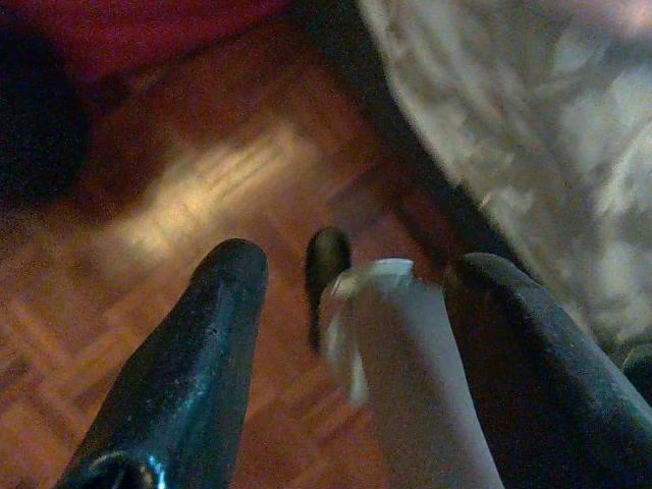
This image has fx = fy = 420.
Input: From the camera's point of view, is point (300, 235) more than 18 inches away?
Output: Yes.
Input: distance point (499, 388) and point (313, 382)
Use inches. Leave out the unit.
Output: 23.5
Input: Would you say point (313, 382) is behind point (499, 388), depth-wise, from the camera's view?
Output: Yes.
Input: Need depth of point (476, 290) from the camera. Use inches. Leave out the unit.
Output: 3.4
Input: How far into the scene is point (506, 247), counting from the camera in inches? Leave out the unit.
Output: 16.1
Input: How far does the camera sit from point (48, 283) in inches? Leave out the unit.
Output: 24.3
